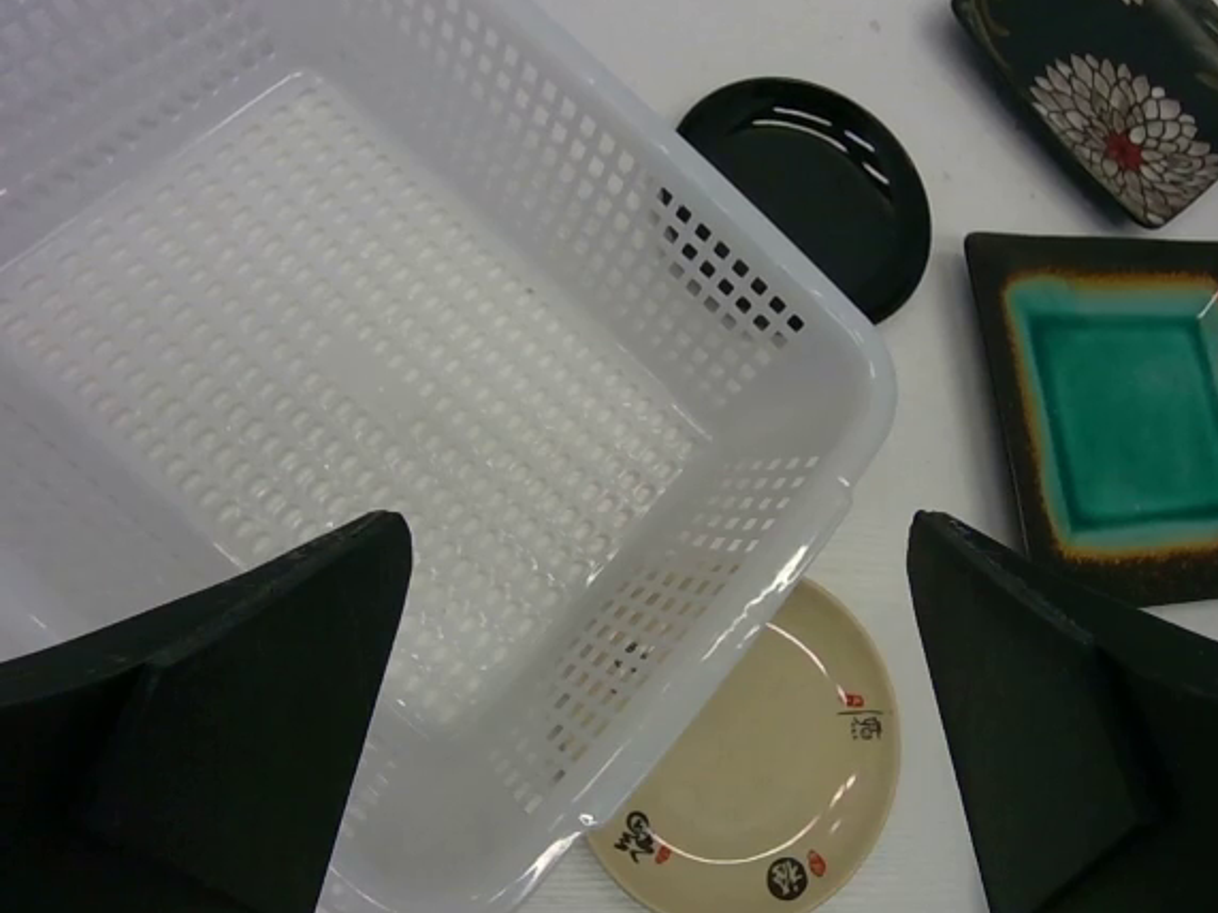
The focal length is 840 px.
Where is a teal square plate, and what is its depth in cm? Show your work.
Pixel: (1155, 421)
Edges: (1121, 239), (1194, 599)
Size in pixels = sqrt((1194 - 1121)^2 + (599 - 239)^2) = 367 px
True size: about 20.3 cm
Distance from the camera = focal length * true size / size in pixels = 840 * 20.3 / 367 = 46.5 cm
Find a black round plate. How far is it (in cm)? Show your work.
Pixel: (798, 148)
Edges: (735, 83), (924, 268)
Size in pixels = sqrt((924 - 735)^2 + (268 - 83)^2) = 264 px
True size: about 13.9 cm
Distance from the camera = focal length * true size / size in pixels = 840 * 13.9 / 264 = 44.2 cm
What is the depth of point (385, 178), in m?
0.387
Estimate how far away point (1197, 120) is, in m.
0.533
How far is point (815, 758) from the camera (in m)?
0.369
